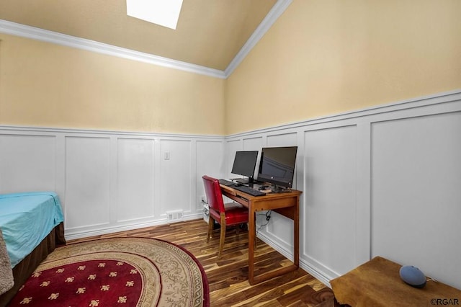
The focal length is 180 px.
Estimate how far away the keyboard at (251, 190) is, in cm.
184.4
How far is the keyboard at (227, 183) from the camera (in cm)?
232.0
